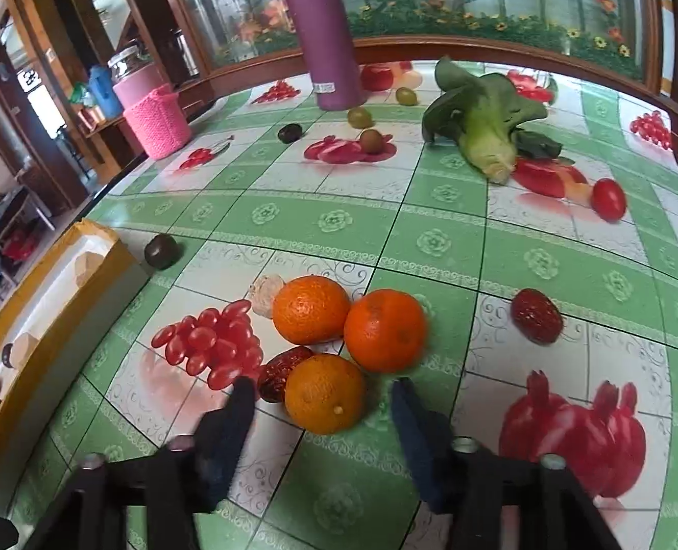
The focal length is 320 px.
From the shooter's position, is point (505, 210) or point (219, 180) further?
point (219, 180)

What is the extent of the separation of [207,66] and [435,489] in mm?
1547

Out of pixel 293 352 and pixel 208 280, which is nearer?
pixel 293 352

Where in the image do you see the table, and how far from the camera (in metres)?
(450, 247), 0.176 metres

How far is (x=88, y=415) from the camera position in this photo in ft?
0.467

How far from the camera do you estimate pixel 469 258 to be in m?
0.169

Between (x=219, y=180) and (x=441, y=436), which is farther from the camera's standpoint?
(x=219, y=180)

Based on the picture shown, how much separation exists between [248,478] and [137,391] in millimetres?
92

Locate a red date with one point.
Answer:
(282, 370)

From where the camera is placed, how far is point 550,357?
0.401 ft

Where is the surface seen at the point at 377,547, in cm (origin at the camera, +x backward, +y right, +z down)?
(-8.6, 1.7, 10.4)

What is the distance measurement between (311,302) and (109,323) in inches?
6.70

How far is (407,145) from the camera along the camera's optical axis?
0.864 ft

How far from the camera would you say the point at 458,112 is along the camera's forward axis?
0.220m

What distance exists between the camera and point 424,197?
0.688 ft

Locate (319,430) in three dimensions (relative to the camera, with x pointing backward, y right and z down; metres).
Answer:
(-0.109, -0.007, 0.059)

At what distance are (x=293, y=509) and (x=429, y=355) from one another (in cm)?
9.1

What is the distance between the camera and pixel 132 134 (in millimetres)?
1272

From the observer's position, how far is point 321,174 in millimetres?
252
